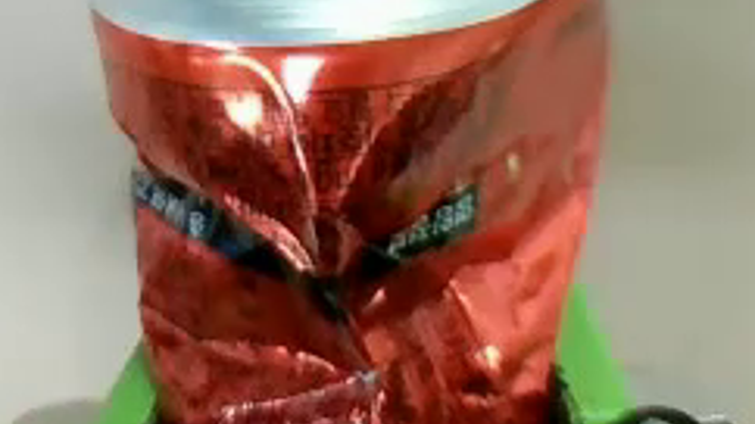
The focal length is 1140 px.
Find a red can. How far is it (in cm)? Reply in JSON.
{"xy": [354, 32], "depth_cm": 11.1}
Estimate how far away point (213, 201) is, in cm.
11.7
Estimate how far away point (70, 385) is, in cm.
22.3
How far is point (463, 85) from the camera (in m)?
0.115
